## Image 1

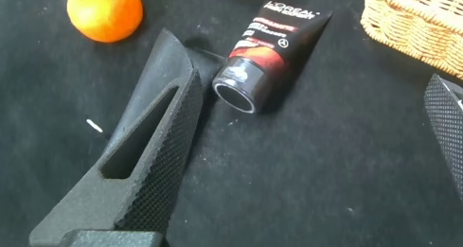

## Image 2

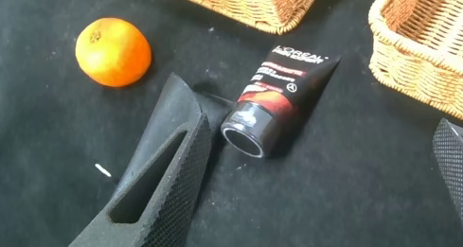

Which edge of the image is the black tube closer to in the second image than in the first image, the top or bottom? bottom
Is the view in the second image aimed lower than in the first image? no
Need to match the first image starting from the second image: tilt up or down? down
